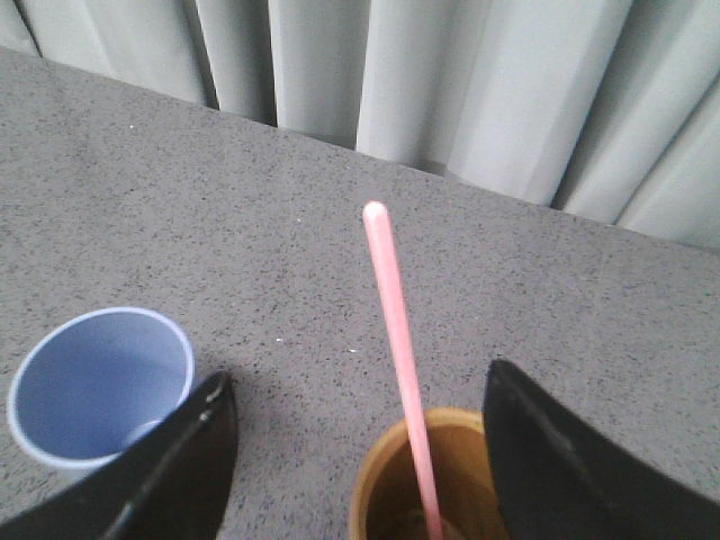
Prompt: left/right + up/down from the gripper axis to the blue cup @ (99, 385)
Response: Left by 13.7 cm; down by 9.3 cm.

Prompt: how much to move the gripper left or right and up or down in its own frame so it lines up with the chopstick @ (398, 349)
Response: Right by 1.2 cm; down by 3.2 cm.

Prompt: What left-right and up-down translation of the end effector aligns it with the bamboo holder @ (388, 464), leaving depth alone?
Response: Right by 0.9 cm; down by 8.4 cm.

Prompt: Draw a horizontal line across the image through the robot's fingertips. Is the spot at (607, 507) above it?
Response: No.

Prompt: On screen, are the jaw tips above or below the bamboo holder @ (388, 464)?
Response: Above.

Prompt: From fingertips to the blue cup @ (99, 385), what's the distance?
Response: 22.3 cm.

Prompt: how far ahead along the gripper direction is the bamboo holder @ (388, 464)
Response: 8.0 cm.

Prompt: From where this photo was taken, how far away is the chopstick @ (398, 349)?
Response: 20.3 cm.

